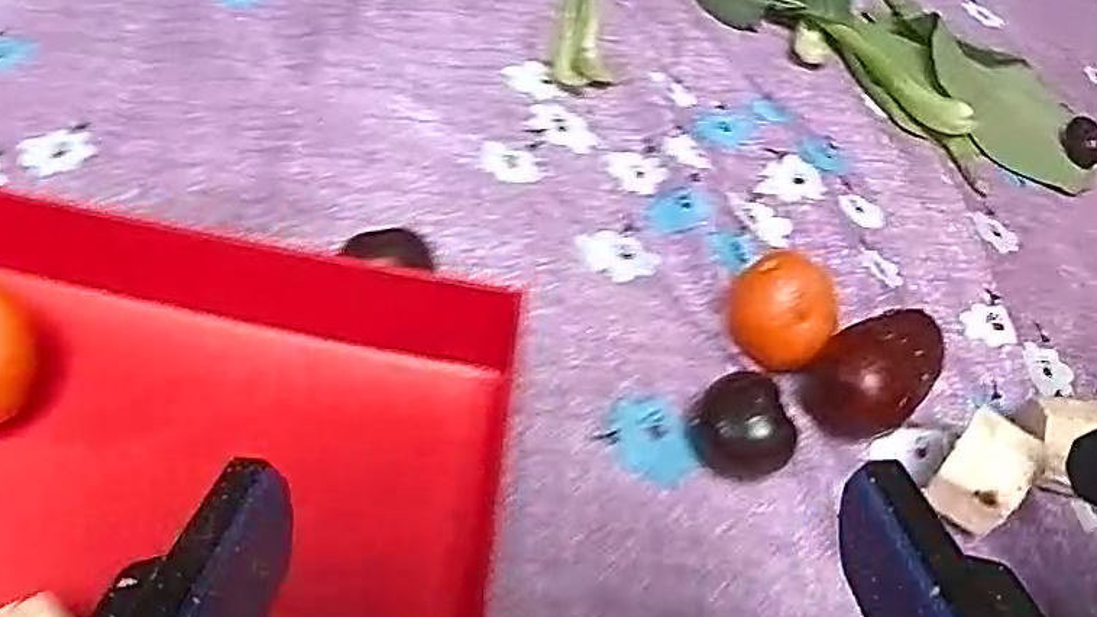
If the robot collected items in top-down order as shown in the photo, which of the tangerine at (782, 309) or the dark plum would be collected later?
the dark plum
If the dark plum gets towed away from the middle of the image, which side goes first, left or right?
right
